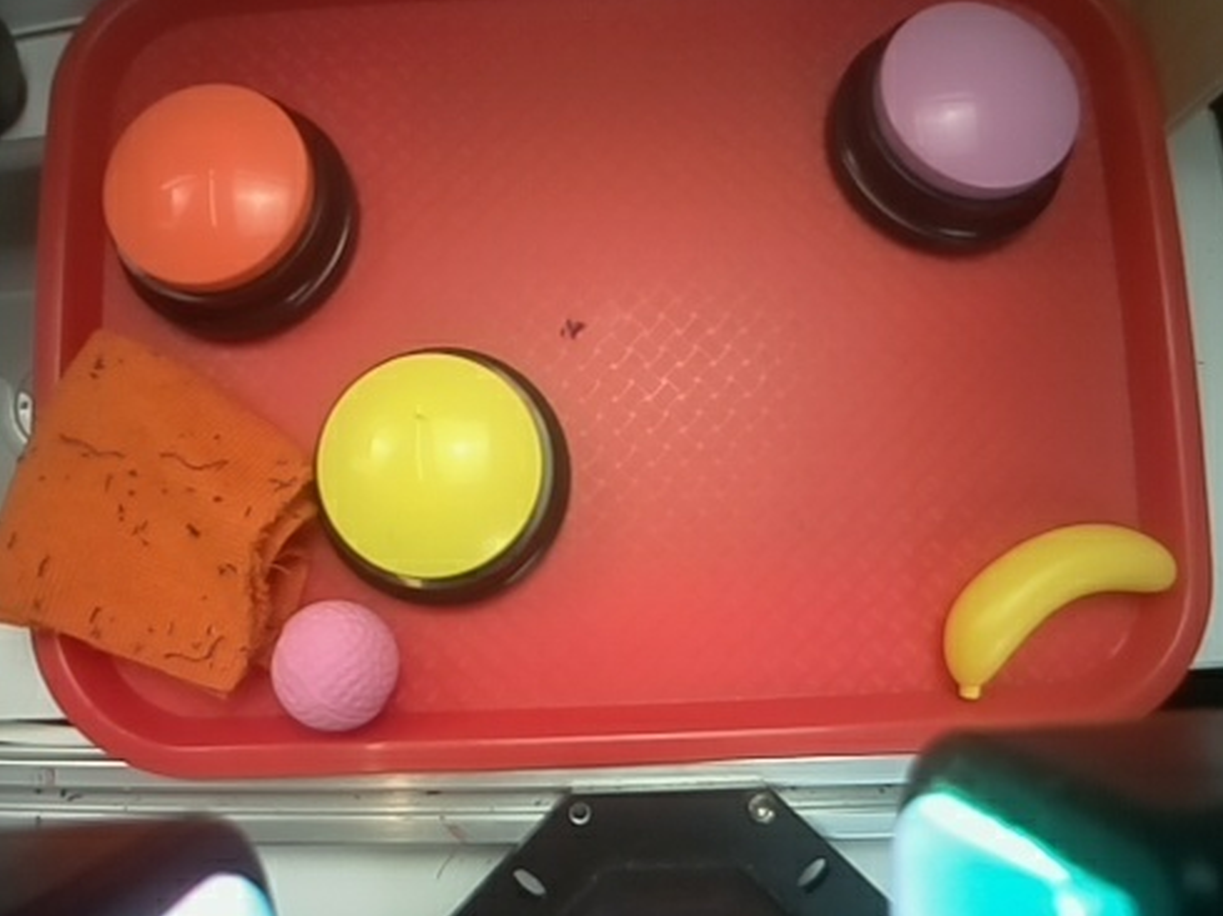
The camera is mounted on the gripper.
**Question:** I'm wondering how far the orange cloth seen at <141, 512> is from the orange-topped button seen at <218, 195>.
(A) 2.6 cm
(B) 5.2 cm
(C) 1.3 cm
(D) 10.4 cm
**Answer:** (D) 10.4 cm

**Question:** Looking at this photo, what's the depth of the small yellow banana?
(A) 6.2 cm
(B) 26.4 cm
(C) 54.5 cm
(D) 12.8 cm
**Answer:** (B) 26.4 cm

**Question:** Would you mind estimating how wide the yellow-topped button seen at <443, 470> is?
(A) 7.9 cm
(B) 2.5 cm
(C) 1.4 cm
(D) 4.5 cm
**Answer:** (A) 7.9 cm

